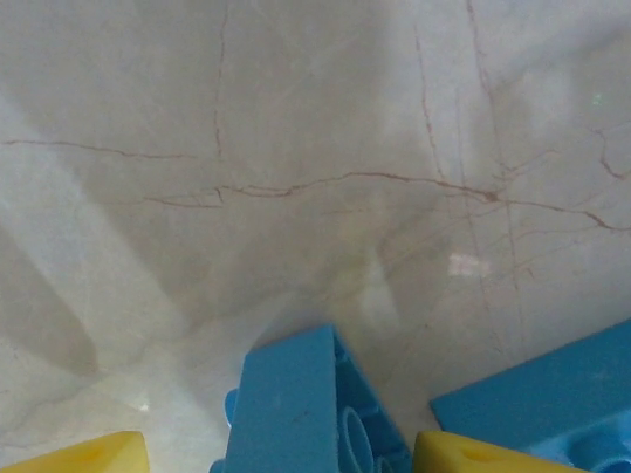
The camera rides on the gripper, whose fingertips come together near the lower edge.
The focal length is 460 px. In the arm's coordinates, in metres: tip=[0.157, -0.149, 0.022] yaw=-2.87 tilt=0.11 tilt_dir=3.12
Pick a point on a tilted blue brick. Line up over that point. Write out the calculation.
Tilted blue brick: pixel (295, 427)
Going straight down, the gripper lands at: (275, 420)
Error right in the image ≈ 0.000 m
Error up in the image ≈ 0.023 m
Image right, in the arm's axes = (cos(yaw), sin(yaw)) = (cos(-2.87), sin(-2.87)) = (-0.963, -0.268)
Image up, in the arm's axes = (-sin(yaw), cos(yaw)) = (0.268, -0.963)
Move = error right * image right + error up * image up = 0.000 * (-0.963, -0.268) + 0.023 * (0.268, -0.963) = (0.006, -0.022) m
New position = tip + move = (0.157, -0.149) + (0.006, -0.022) = (0.163, -0.171) m
Length of the move = sqrt(0.006^2 + (-0.022)^2) = 0.023 m
Lined up before moving (within 0.02 m)? 0.023 >= 0.02, so no
